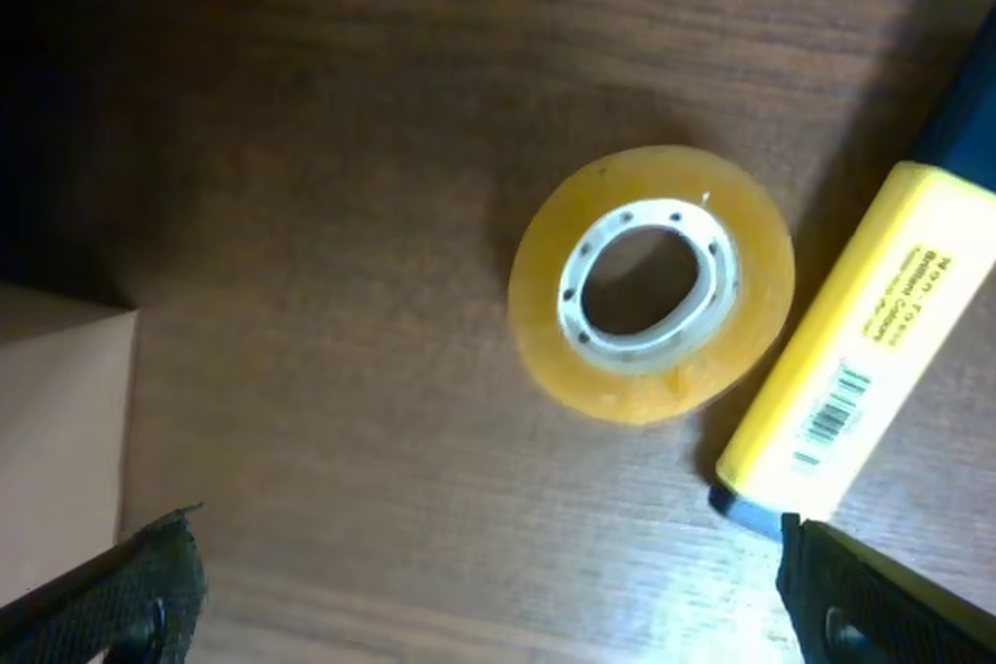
gripper-frame vertical shift to the yellow highlighter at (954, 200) = Up by 4.7 cm
the yellow highlighter L/R of the gripper = Right
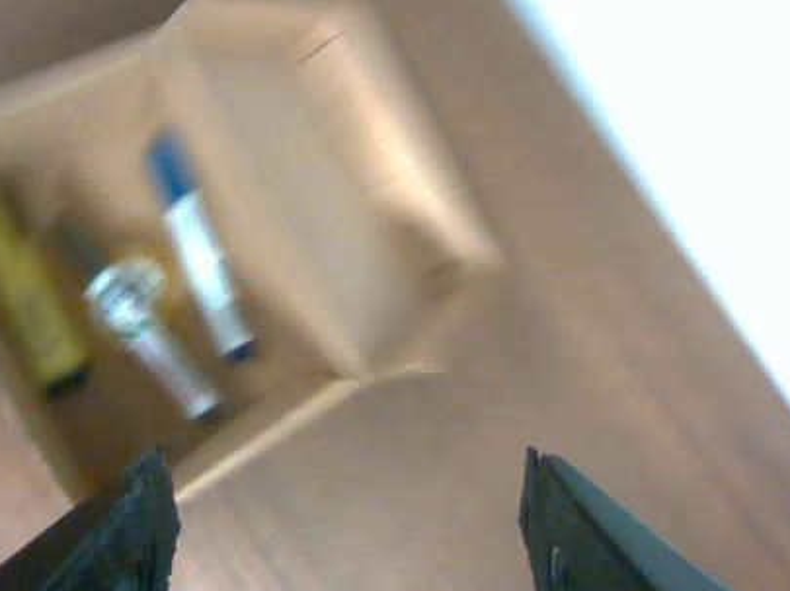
the yellow highlighter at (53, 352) L/R of the gripper = Left
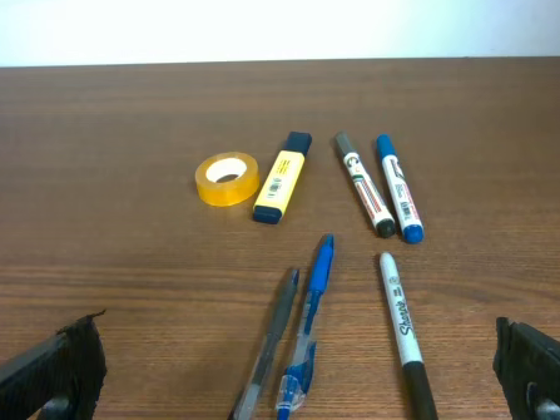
the yellow highlighter L/R of the gripper = Left
